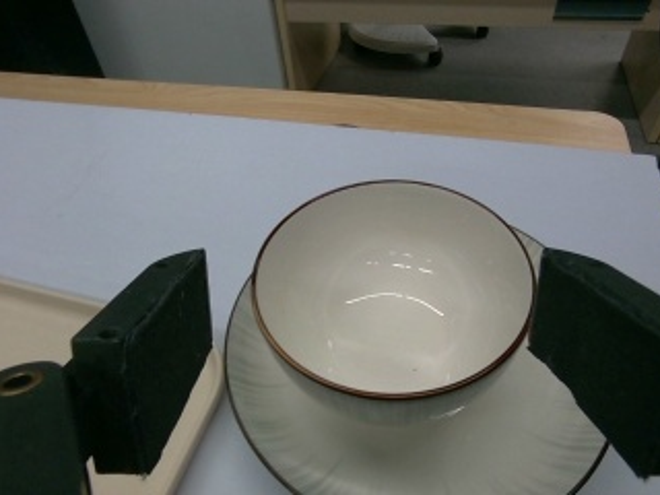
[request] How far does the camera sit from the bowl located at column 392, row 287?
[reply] 9.1 in or so.
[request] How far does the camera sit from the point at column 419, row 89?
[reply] 63.1 in or so.
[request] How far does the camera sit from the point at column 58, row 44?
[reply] 52.6 in or so.
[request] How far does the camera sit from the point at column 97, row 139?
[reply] 16.6 in or so.
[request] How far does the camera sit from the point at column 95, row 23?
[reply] 58.6 in or so.
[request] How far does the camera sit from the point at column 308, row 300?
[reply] 8.7 in or so.
